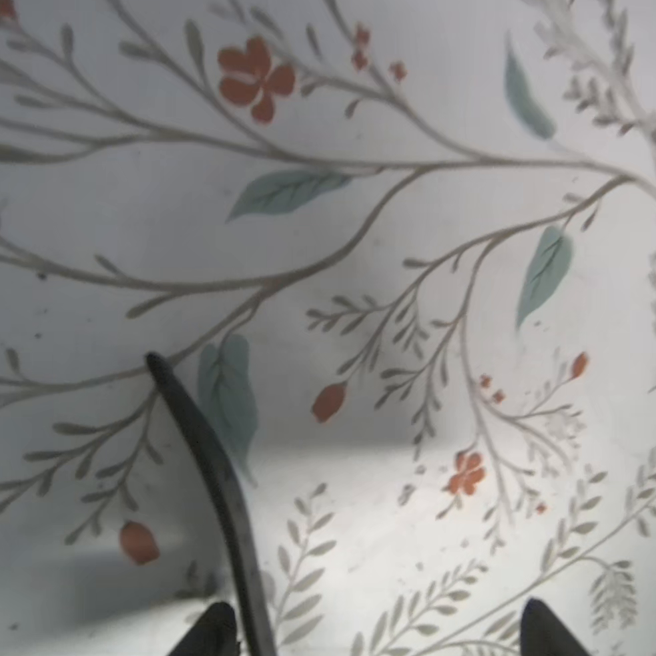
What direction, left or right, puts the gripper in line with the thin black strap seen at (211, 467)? left
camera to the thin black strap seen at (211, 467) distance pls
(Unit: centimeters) 10.1
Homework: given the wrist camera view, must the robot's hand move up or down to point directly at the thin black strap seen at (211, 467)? up
